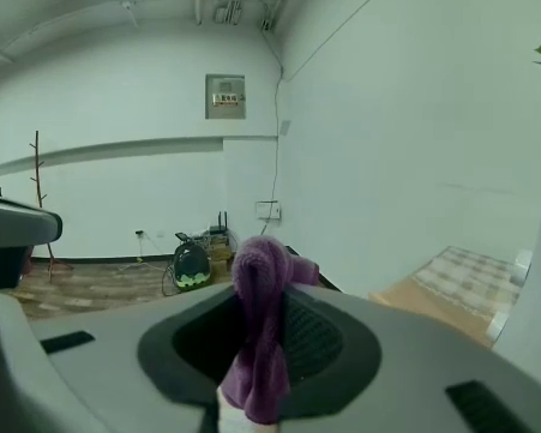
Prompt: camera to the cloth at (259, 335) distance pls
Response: 0.3 feet.

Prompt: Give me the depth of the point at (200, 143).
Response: 6.2 feet.

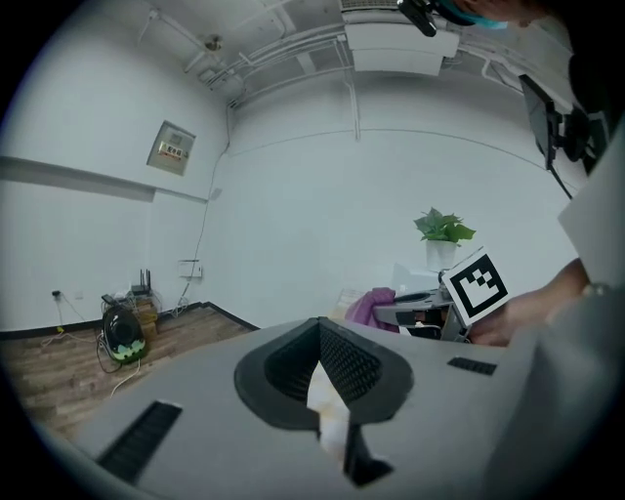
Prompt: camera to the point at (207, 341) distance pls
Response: 3.6 feet.

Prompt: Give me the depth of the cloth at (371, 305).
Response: 0.8 feet.

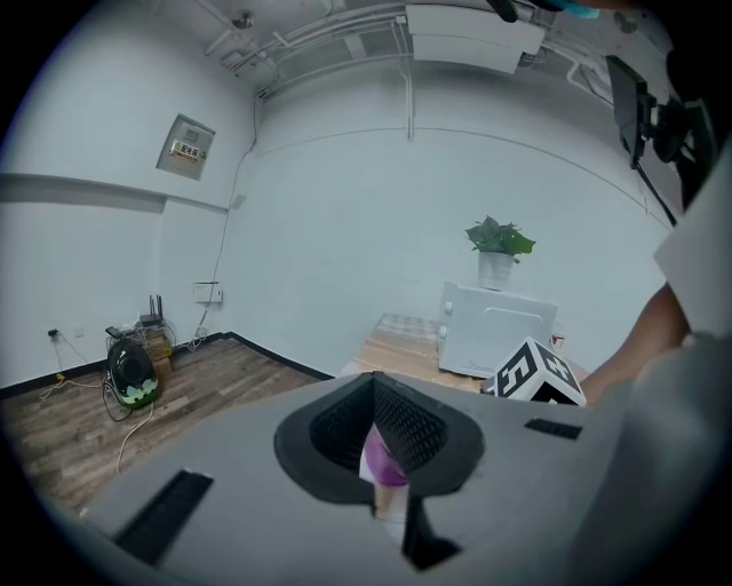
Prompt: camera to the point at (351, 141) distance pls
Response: 3.7 feet.

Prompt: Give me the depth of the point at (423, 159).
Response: 3.4 feet.

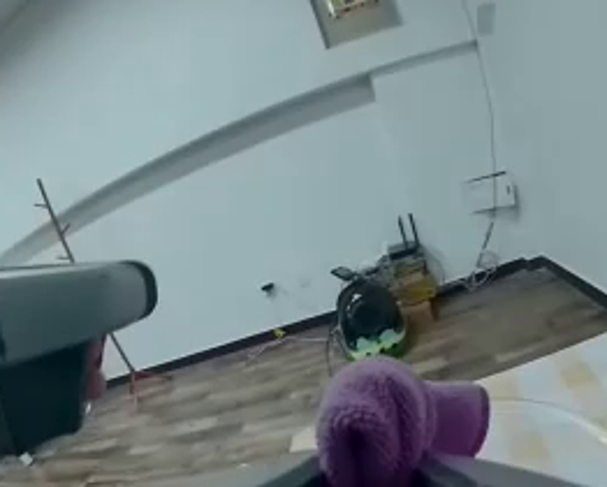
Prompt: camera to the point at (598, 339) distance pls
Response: 0.9 feet.

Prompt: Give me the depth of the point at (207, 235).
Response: 8.0 feet.

